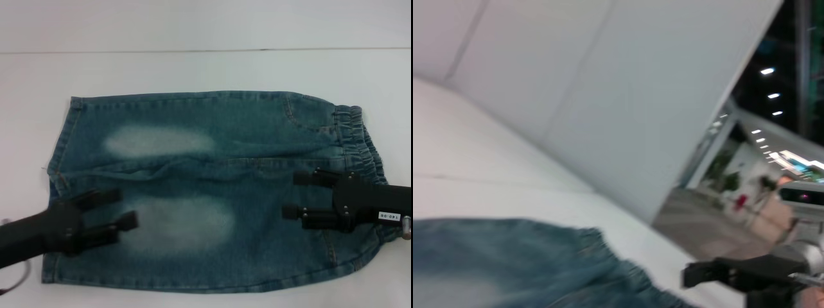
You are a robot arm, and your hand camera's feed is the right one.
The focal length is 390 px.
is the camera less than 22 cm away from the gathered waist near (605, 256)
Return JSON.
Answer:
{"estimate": false}
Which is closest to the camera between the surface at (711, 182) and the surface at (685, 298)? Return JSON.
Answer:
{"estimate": "surface at (685, 298)"}
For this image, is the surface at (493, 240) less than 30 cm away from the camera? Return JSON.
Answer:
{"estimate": false}
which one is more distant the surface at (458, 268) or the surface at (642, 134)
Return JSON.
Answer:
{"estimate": "surface at (642, 134)"}
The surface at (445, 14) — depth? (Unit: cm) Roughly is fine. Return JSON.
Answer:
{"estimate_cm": 113}
